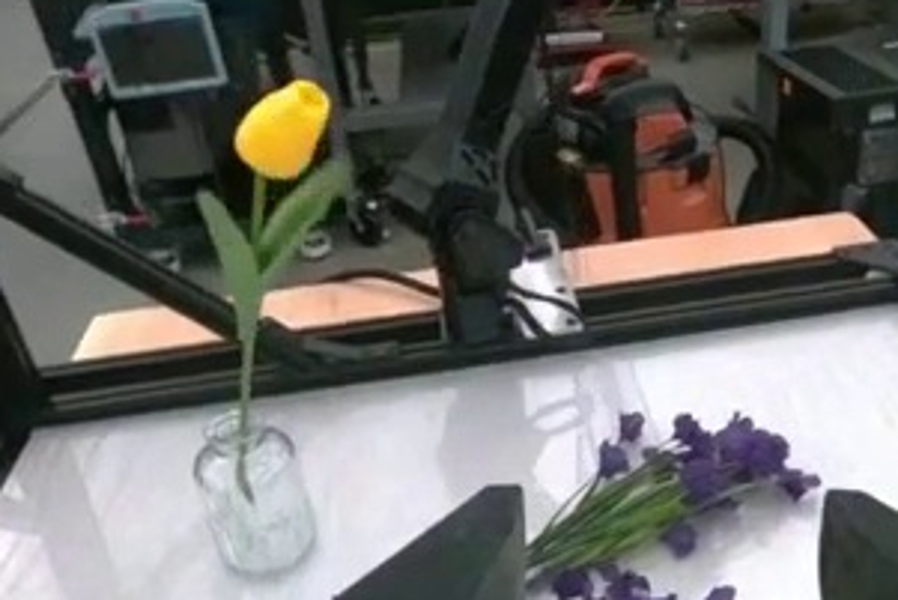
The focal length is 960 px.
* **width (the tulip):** 3.2 centimeters
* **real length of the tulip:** 4.5 centimeters
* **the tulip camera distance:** 40.5 centimeters
